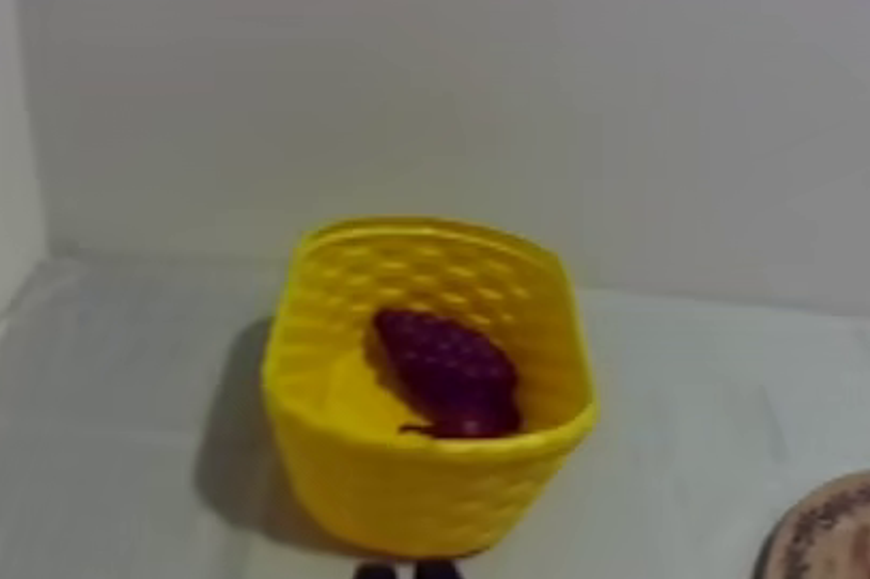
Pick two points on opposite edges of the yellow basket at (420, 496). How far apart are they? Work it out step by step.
True size ≈ 19.3 cm
Edge pixels: (263, 387), (591, 387)
Apparent size = 591 − 263 = 328 px
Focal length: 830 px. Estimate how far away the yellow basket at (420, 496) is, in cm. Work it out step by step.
Distance = focal length × true size / apparent size = 830 × 19.3 / 328 = 48.8 cm
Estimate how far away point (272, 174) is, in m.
0.72
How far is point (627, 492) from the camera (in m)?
0.56
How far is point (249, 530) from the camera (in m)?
0.52
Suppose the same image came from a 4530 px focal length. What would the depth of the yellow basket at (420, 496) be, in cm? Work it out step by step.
Distance = focal length × true size / apparent size = 4530 × 19.3 / 328 = 266.6 cm
